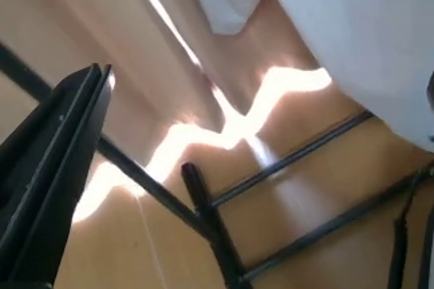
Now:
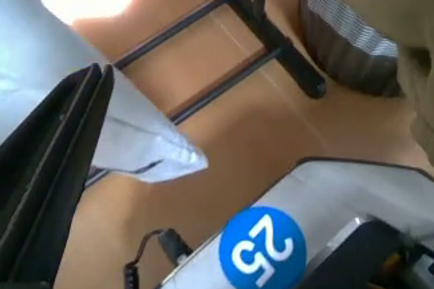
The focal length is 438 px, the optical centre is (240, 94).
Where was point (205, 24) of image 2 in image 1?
out of view
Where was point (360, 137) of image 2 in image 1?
out of view
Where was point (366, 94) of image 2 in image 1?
out of view
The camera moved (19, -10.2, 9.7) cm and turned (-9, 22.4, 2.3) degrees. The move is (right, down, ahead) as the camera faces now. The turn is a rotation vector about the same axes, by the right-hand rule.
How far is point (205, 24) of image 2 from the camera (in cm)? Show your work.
Match in image 1: out of view, so can't triangulate
Estimated depth ≈ 86.0 cm
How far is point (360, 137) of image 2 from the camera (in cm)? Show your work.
Match in image 1: out of view, so can't triangulate
Estimated depth ≈ 79.8 cm
